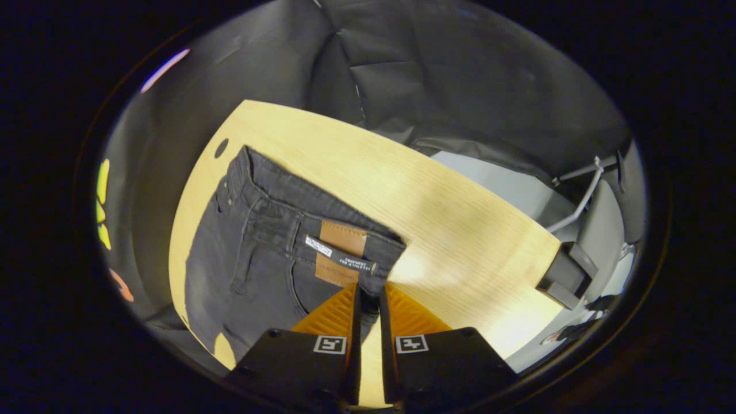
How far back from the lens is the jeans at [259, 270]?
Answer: I'd say 0.168 metres.
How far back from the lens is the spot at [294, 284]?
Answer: I'd say 0.154 metres.
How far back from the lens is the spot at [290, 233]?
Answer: I'd say 0.167 metres.
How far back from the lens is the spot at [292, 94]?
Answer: I'd say 0.442 metres.
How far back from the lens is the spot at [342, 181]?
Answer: I'd say 0.174 metres.
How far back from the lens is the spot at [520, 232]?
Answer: I'd say 0.118 metres.
